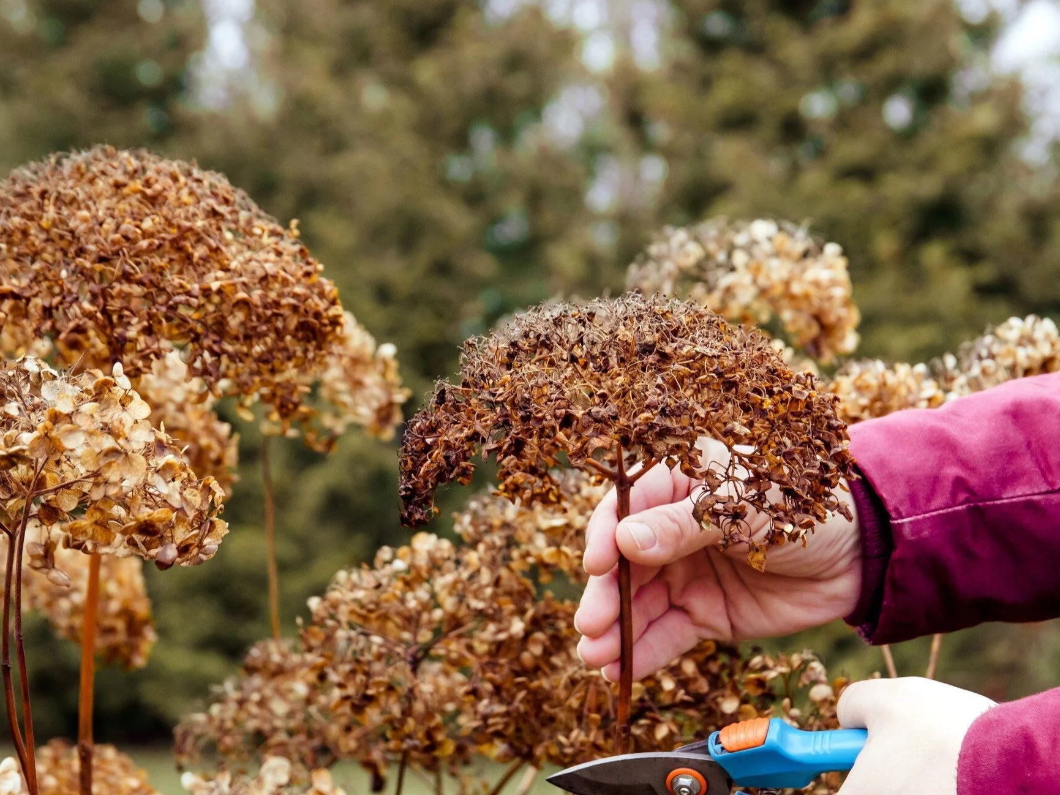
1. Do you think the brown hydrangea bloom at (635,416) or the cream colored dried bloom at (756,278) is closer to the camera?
the brown hydrangea bloom
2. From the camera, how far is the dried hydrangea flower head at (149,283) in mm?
564 mm
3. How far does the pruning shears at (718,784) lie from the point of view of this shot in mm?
574 mm
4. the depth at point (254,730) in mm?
725 mm
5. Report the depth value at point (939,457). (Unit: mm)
641 mm
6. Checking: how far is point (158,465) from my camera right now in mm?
506 mm
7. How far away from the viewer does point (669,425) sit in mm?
499 mm
